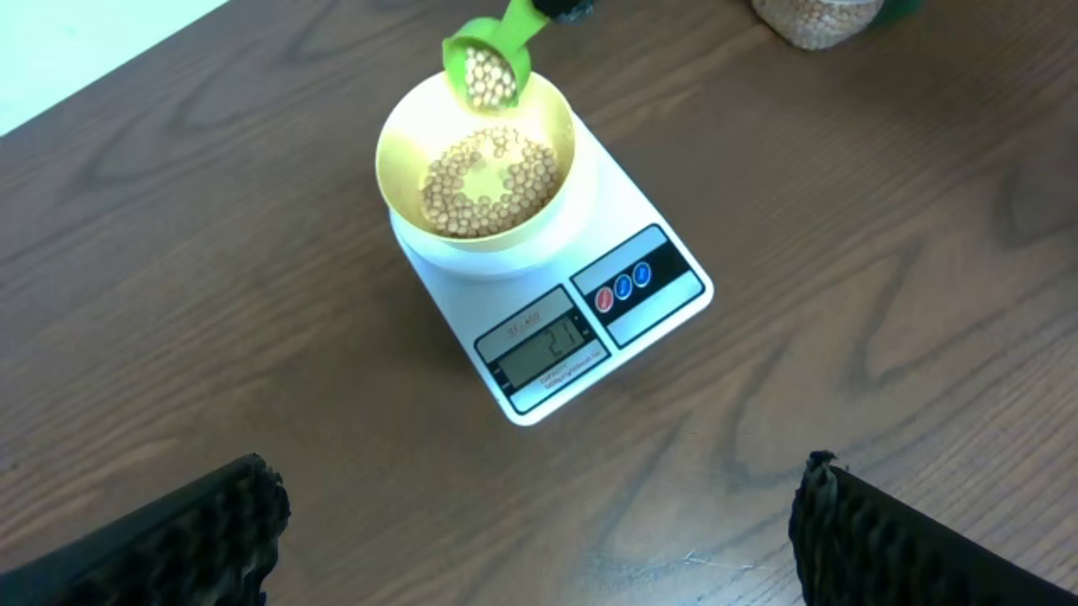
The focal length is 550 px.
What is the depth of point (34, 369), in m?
0.40
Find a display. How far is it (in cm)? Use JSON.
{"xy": [560, 337], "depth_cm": 34.1}
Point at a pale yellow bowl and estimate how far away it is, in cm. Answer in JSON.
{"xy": [432, 123], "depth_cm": 35.0}
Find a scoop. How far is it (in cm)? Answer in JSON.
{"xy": [502, 34], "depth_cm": 26.0}
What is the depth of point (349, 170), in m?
0.42
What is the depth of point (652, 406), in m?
0.34
